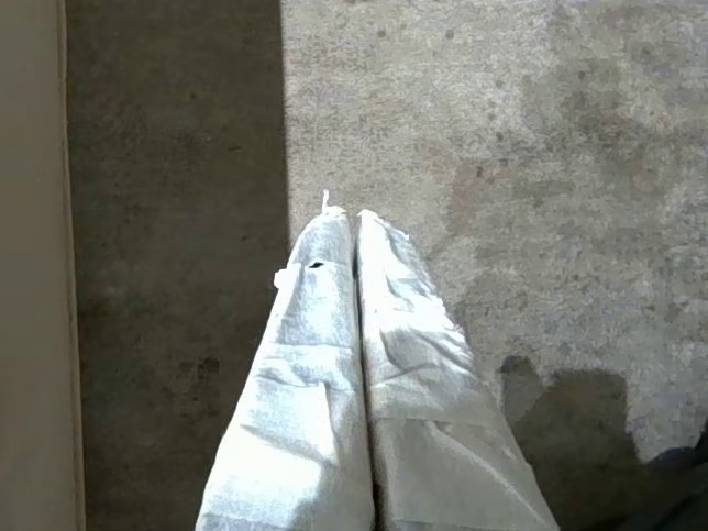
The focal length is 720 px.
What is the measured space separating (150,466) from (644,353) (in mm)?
412

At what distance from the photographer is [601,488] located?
1.952 feet

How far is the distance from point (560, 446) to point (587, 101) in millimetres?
278

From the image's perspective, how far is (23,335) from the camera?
1.079 feet

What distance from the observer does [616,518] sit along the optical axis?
59.5 centimetres

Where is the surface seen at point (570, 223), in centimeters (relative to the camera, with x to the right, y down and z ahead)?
(17.0, -3.3, 58.6)

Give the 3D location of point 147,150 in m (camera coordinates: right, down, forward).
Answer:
(-0.169, -0.094, 0.565)

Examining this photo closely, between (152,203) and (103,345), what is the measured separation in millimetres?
124

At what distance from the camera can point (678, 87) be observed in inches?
23.10

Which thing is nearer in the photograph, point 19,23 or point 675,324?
point 19,23

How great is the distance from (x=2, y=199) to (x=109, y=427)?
0.31 meters

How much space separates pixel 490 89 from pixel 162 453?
1.306 feet

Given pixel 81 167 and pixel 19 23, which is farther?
pixel 81 167

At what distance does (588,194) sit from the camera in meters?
0.59

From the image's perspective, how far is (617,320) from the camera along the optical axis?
59.1 centimetres

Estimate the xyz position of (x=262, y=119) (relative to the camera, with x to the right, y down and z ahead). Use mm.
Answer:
(-75, -118, 570)

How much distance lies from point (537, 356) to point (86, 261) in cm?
37.5

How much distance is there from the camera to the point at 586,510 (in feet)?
1.95

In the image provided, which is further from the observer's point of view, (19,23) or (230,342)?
(230,342)

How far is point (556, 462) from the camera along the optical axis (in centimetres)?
59.2

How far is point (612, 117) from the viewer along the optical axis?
1.919 ft
